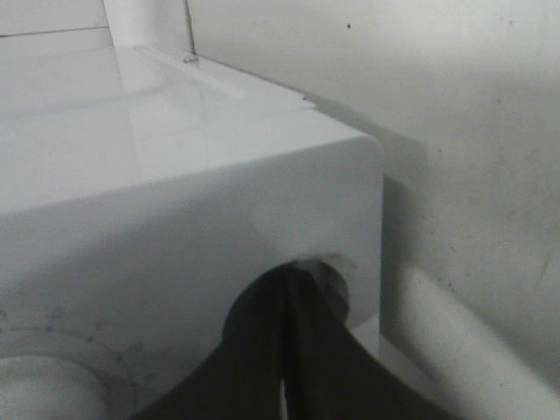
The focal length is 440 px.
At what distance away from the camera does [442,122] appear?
4.27 inches

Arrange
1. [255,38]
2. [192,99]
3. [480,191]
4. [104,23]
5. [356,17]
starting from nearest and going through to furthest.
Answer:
[480,191]
[356,17]
[192,99]
[255,38]
[104,23]

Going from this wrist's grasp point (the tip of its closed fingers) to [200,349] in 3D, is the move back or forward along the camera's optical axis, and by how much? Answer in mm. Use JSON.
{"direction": "back", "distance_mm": 23}

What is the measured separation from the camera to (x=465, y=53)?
98mm

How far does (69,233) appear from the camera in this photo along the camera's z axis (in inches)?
3.15

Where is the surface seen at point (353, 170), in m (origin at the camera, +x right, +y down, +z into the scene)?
(0.017, -0.005, 0.102)

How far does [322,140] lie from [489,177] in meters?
0.038

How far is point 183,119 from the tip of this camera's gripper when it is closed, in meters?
0.061

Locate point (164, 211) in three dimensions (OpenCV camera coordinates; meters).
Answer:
(-0.023, 0.004, 0.086)

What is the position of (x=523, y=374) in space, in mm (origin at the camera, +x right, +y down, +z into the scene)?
(56, 42, 101)

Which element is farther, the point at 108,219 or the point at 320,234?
the point at 320,234

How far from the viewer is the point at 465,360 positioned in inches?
4.67

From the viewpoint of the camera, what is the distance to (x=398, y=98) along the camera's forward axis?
122 millimetres

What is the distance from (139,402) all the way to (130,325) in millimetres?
18

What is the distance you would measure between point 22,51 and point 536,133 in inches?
33.51

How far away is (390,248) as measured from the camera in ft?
0.457

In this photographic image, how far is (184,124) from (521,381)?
0.106 metres

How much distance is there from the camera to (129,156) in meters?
0.099

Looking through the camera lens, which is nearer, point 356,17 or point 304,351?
point 304,351

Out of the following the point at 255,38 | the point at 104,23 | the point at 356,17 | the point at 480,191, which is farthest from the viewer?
the point at 104,23

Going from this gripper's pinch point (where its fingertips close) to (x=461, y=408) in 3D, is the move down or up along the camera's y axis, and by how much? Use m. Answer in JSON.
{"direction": "down", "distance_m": 0.029}

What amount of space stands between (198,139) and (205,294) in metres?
0.038

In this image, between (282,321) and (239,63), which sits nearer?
(282,321)

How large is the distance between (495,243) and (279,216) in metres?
0.050

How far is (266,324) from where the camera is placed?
0.089m

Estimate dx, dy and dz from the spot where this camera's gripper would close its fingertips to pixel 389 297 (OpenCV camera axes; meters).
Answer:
(0.036, 0.004, 0.026)

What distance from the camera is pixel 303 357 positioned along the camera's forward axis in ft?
0.255
